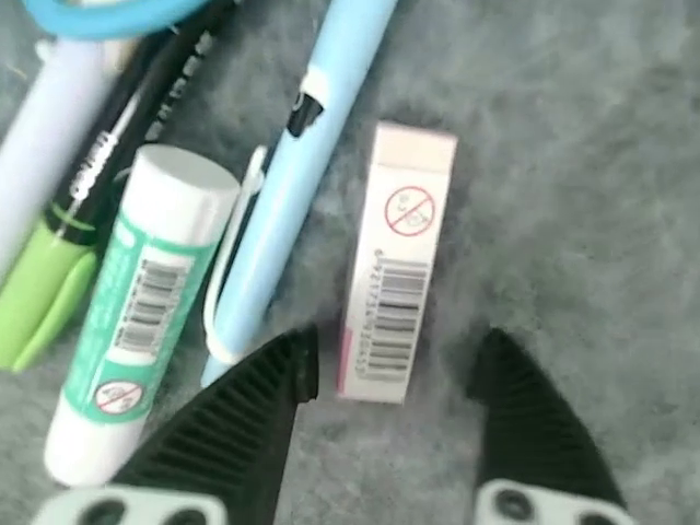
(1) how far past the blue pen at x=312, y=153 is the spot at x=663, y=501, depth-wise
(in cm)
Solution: 4.2
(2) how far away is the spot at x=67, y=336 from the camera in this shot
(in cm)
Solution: 11.9
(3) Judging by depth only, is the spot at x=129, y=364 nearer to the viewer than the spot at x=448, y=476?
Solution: Yes
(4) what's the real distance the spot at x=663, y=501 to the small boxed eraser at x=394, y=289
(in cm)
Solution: 10.3
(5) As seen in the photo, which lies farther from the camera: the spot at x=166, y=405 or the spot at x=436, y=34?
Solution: spot at x=166, y=405
